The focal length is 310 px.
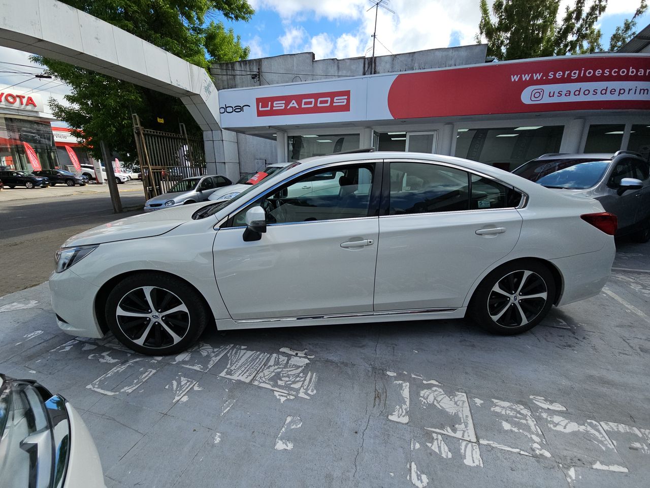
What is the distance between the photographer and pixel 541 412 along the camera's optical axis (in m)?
2.06

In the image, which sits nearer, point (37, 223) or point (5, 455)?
point (5, 455)

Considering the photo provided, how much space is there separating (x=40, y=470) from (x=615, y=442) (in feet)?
9.12

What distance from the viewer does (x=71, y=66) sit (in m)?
10.9

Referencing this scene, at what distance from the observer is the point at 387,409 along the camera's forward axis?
209 cm

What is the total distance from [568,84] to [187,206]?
28.8 ft

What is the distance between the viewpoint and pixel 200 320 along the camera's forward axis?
2.57 meters

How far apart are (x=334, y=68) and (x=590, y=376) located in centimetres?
1365

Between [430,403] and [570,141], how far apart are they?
9759 millimetres

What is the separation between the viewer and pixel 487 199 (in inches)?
105

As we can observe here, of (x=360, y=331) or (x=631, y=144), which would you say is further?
(x=631, y=144)

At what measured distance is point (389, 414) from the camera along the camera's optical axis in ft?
6.73

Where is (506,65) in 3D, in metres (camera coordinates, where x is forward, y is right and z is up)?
(7.43, 4.39, 4.33)

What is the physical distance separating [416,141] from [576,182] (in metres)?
5.77

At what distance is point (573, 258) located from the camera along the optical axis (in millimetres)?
2711

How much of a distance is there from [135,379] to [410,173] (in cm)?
281

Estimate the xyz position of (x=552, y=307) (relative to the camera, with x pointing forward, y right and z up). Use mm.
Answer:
(3418, 2535, -705)

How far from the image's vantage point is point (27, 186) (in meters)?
25.3

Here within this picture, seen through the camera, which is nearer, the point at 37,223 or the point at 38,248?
the point at 38,248

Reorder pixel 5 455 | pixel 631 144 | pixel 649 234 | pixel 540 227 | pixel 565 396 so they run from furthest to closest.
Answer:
pixel 631 144, pixel 649 234, pixel 540 227, pixel 565 396, pixel 5 455

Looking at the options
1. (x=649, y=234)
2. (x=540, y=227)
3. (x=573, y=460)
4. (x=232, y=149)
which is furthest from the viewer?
(x=232, y=149)

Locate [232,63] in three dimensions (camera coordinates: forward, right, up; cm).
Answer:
(1421, -428, 837)

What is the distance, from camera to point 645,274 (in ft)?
14.5
